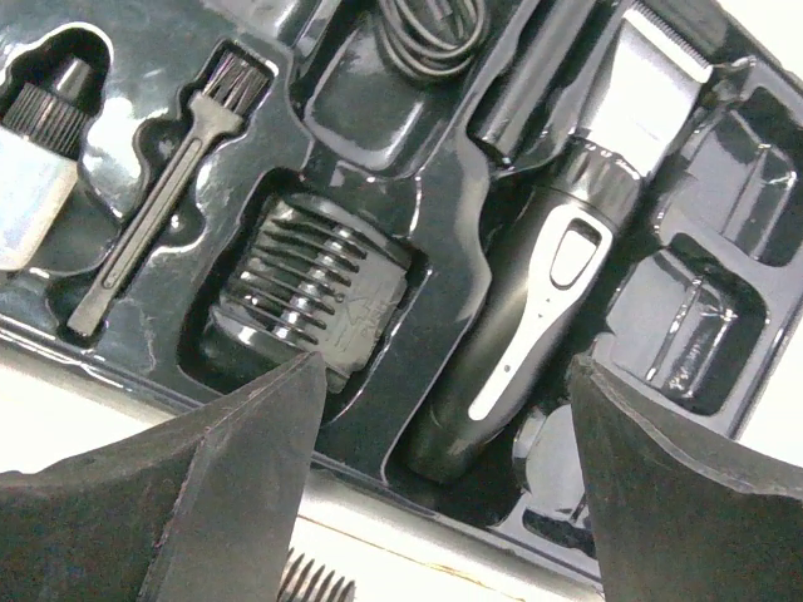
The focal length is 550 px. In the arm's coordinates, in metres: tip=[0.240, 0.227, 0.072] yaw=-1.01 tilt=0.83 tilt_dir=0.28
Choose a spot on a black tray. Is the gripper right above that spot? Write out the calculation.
Black tray: at (438, 295)
Going straight down, the gripper lands at: (430, 356)
Error right in the image ≈ 0.003 m
Error up in the image ≈ 0.018 m
Image right, in the arm's axes = (cos(yaw), sin(yaw)) = (cos(-1.01), sin(-1.01)) = (0.532, -0.847)
Image up, in the arm's axes = (-sin(yaw), cos(yaw)) = (0.847, 0.532)
Move = error right × image right + error up × image up = 0.003 × (0.532, -0.847) + 0.018 × (0.847, 0.532) = (0.017, 0.007) m
Goal = tip + move = (0.240, 0.227) + (0.017, 0.007) = (0.257, 0.234) m
Length of the move = √(0.017² + 0.007²) = 0.018 m
Lined up (within 0.02 m)? 0.018 < 0.02, so yes
